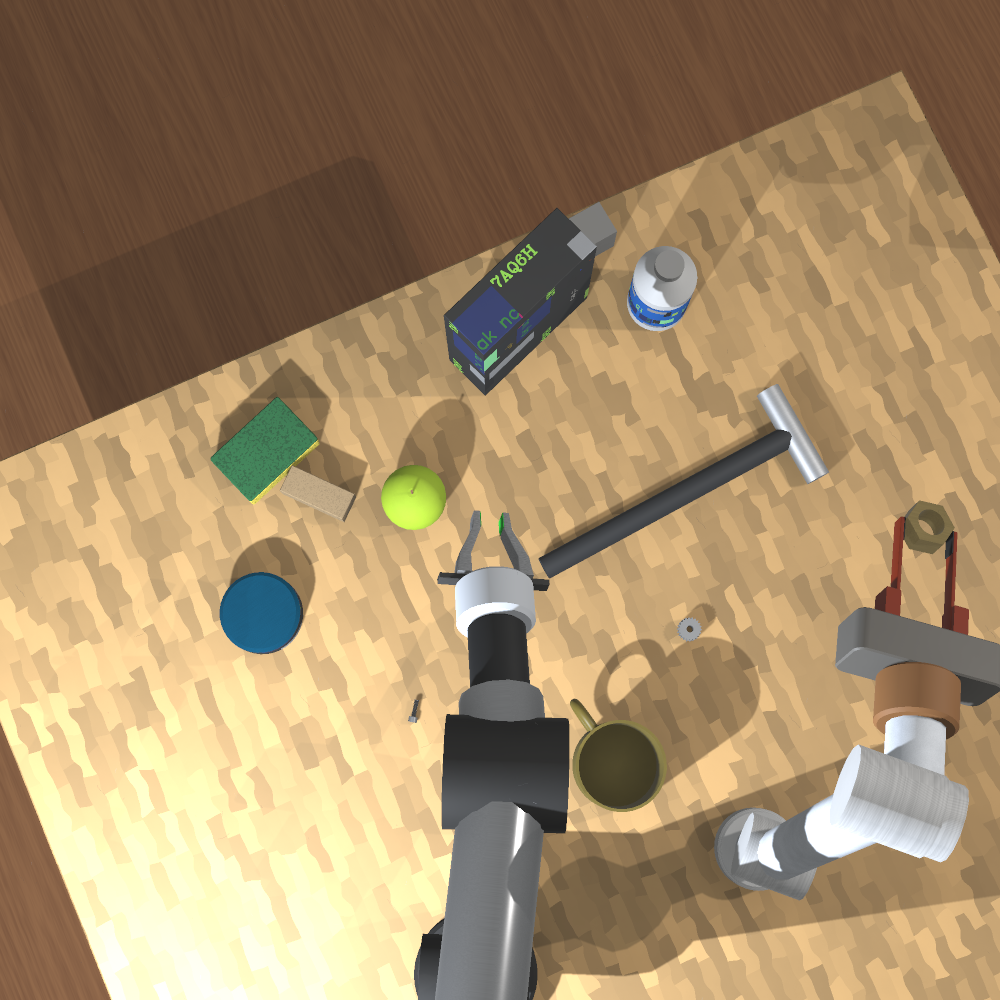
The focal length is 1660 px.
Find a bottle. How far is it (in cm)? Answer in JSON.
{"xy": [661, 288], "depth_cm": 170.6}
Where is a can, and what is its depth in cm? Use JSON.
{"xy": [261, 613], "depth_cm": 173.9}
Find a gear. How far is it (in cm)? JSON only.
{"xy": [684, 631], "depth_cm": 175.7}
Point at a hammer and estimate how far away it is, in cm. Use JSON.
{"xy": [700, 484], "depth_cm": 177.0}
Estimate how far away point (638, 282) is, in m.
1.72
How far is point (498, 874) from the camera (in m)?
1.34
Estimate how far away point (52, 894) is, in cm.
254.0
